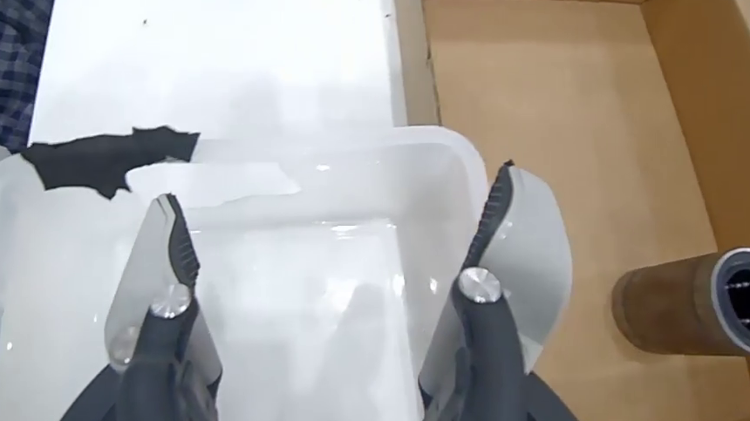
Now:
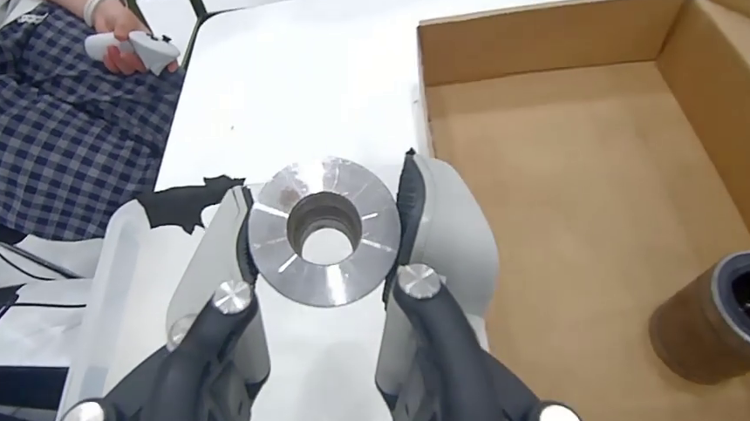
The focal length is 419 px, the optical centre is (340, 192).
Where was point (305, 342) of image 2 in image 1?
[258, 312]
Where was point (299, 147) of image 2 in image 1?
[238, 60]
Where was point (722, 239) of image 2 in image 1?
[683, 214]
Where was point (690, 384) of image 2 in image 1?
[641, 354]
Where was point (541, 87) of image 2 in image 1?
[527, 18]
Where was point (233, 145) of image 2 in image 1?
[145, 48]
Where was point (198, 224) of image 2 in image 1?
[122, 188]
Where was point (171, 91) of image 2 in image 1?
out of view
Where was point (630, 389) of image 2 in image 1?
[590, 357]
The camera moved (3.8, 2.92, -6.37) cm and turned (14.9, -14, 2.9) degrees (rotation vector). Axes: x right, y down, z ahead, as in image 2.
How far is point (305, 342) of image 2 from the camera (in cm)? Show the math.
Same point in image 1: (258, 312)
Lens distortion: small
With the camera's turn undone = (258, 312) rotated by (-14.9, 14, -2.9) degrees = (368, 442)
Parallax in y = 442 - 342 = 100 px
Pixels from centre = 442 - 192 = 250 px
Depth = (focal length * move down - pixels from centre * move ahead) / parallax = (419 * 2.92 - 250 * (-6.37)) / 100 = (1223.48 - (-1592.5)) / 100 = 2815.98 / 100 = 28.2 cm
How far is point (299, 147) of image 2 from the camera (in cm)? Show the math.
Same point in image 1: (238, 60)
Lens distortion: small
With the camera's turn undone = (238, 60) rotated by (-14.9, 14, -2.9) degrees = (342, 178)
Parallax in x = 342 - 299 = 43 px
Pixels from centre = 342 - 340 = 2 px
Depth = (focal length * move right - pixels from centre * move ahead) / parallax = (419 * 3.8 - 2 * (-6.37)) / 43 = (1592.2 - (-12.74)) / 43 = 1604.94 / 43 = 37.3 cm
